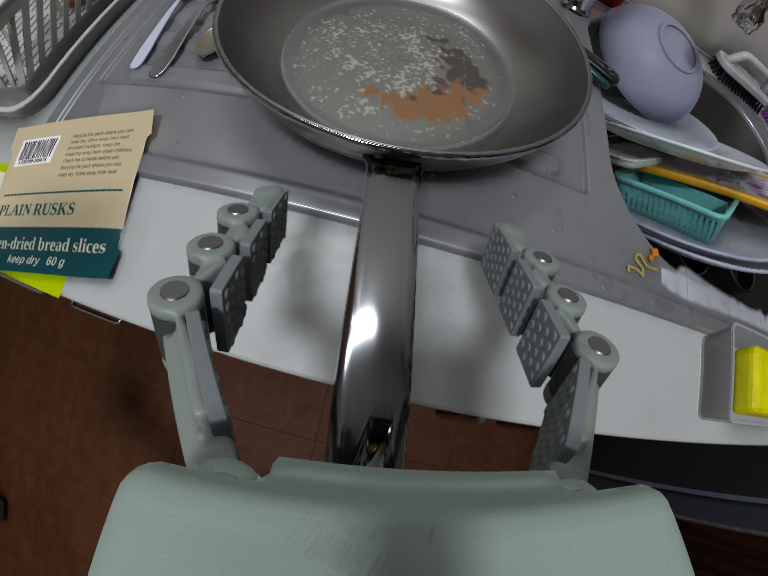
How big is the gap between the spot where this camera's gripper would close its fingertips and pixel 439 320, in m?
0.086

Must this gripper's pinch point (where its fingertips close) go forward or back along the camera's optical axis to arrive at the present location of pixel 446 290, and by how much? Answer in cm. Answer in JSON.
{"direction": "forward", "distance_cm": 7.7}

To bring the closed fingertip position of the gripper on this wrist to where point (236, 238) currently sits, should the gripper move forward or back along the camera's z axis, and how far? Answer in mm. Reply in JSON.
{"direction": "back", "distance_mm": 38}

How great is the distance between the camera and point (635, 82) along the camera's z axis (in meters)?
0.348

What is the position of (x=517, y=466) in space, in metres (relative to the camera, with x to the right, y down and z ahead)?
(0.409, 0.546, 1.050)

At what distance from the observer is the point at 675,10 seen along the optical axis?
364mm

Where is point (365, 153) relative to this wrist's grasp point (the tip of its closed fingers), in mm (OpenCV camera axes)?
(-12, -50, 39)

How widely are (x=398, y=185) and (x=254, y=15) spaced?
202mm

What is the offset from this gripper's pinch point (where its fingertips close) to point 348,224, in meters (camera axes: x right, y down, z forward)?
(-0.024, -0.020, 0.079)

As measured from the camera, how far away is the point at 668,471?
0.636 meters

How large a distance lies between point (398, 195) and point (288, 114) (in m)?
0.069

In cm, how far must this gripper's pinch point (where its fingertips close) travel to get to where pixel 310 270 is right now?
8.3

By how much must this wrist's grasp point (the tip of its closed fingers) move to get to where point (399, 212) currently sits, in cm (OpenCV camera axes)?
(0.4, -1.6, 2.1)

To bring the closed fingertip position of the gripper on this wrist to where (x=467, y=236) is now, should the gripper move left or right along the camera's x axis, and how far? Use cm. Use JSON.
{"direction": "right", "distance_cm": 4.9}

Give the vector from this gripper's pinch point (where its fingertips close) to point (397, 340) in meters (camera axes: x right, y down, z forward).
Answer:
(0.003, 0.038, -0.001)

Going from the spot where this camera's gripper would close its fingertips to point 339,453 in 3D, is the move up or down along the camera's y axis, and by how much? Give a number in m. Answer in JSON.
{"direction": "down", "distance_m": 0.077}

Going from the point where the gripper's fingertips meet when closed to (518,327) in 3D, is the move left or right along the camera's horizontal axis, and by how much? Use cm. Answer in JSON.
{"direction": "right", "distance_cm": 4.4}

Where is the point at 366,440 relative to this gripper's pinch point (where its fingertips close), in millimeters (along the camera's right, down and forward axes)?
(-9, 73, -17)

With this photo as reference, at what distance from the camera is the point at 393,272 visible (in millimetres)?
158

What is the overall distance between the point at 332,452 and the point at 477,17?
364 millimetres
